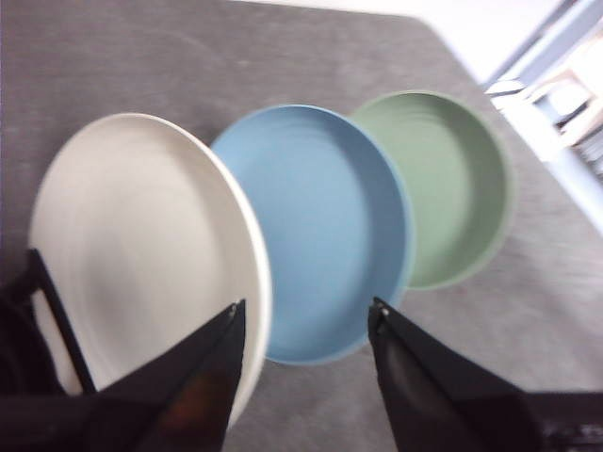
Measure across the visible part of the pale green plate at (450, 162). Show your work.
Real size ≈ 18.1 cm
Edges: (413, 91), (475, 271)
Apparent size = sqrt((475 - 413)^2 + (271 - 91)^2) = 190 px
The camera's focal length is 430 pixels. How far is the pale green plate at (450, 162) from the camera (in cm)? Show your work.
Distance = focal length * real size / apparent size = 430 * 18.1 / 190 = 41.0 cm
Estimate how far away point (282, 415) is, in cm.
36.2
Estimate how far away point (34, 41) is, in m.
0.45
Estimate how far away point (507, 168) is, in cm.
38.4
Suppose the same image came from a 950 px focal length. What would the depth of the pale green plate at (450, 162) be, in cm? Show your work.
Distance = focal length * real size / apparent size = 950 * 18.1 / 190 = 90.5 cm
